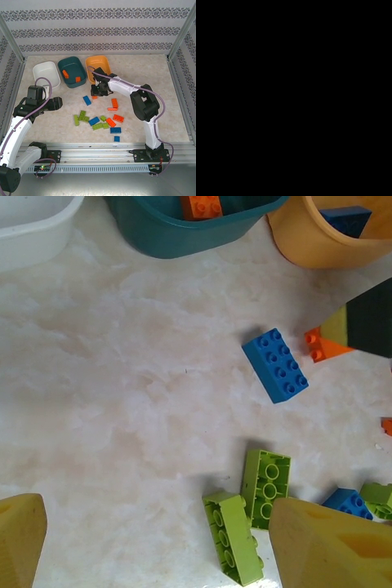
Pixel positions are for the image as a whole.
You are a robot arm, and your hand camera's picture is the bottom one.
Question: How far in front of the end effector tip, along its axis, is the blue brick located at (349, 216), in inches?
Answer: approx. 12.4 inches

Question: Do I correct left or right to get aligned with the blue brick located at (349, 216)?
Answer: right

